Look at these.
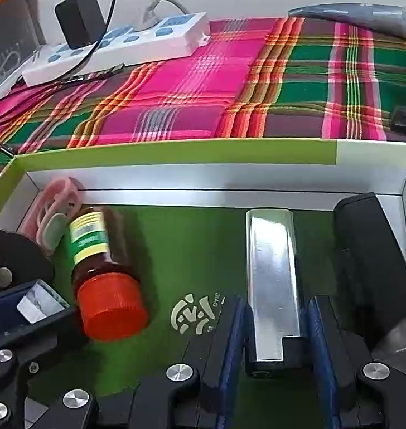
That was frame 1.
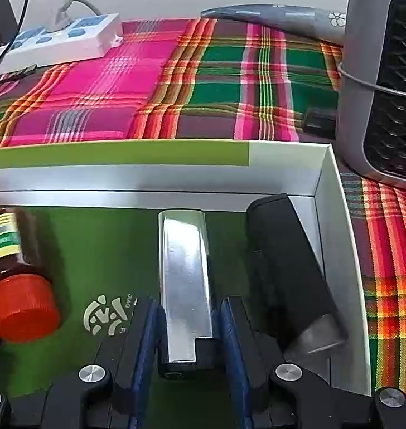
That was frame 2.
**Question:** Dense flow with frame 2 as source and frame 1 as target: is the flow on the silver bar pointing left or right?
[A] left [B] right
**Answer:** [B]

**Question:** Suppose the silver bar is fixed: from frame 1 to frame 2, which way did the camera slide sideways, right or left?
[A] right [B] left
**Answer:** [A]

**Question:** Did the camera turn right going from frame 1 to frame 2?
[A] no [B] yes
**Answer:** [B]

